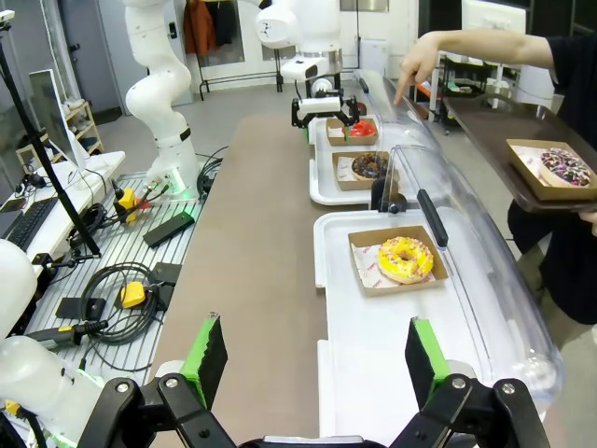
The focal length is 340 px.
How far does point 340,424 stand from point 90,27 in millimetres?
4808

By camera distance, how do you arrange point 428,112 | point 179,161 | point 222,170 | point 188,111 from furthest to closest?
1. point 188,111
2. point 428,112
3. point 179,161
4. point 222,170

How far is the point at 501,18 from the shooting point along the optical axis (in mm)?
2279

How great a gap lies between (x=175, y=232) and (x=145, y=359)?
0.398 m

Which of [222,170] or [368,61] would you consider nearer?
[222,170]

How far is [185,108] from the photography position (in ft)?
11.820

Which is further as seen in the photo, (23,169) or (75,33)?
(75,33)

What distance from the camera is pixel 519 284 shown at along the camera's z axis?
32.4cm

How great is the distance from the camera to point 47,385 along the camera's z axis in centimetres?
36.4

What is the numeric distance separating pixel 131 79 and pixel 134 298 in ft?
13.060

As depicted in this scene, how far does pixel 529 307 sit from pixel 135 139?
368.7 cm

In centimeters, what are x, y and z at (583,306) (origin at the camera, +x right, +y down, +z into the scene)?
(50.9, 13.3, 44.0)

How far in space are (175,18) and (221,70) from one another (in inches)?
37.30

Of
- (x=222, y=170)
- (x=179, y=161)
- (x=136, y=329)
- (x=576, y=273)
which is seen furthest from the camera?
(x=179, y=161)

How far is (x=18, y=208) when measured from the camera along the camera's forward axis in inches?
38.57

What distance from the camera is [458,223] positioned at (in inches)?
15.01

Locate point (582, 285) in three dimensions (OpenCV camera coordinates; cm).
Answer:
(49.2, 9.2, 43.3)

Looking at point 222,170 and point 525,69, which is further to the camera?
point 525,69

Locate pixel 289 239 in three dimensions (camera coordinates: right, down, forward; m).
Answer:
(-0.019, 0.014, 0.647)

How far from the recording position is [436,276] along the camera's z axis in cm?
51.8

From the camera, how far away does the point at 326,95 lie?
1.949ft

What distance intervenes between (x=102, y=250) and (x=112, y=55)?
12.423 ft

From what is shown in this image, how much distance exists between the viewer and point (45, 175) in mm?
1155
